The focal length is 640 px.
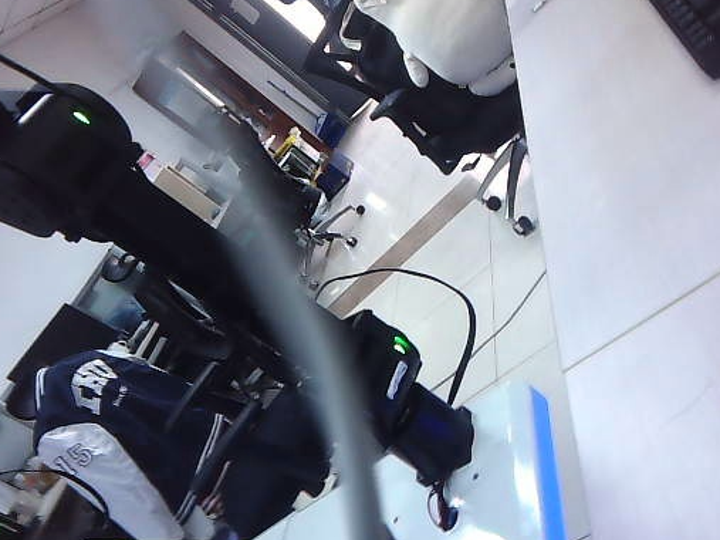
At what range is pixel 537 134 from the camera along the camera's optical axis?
2.562 feet

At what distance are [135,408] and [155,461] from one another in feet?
0.641

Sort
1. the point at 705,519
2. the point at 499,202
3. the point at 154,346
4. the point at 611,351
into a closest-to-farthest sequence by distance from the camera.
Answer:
1. the point at 705,519
2. the point at 611,351
3. the point at 499,202
4. the point at 154,346

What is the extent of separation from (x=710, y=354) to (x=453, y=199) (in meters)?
2.641

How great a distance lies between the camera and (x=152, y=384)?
2.365 m

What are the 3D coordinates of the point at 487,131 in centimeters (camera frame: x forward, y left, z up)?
(210.6, -41.6, 45.0)

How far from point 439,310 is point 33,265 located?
3.030m

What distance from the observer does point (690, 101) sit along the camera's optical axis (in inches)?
21.88

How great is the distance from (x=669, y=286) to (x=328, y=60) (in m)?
2.191

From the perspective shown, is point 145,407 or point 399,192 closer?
point 145,407

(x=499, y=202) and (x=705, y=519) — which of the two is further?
(x=499, y=202)

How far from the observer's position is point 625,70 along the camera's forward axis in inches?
27.22

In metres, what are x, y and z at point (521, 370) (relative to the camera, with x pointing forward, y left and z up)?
(1.811, -0.457, -0.283)

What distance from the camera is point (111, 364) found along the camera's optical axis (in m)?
2.366

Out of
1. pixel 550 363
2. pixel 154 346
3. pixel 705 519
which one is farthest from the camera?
pixel 154 346

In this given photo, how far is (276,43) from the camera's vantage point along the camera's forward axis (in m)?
5.557

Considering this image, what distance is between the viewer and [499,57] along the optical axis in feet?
6.200

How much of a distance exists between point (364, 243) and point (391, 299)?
71.2 cm

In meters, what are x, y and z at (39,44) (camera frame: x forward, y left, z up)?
(5.101, 2.479, 1.738)

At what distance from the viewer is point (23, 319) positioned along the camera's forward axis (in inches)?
161.36

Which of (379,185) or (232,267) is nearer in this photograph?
(232,267)

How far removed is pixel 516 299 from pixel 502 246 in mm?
356

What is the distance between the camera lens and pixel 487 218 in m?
2.663
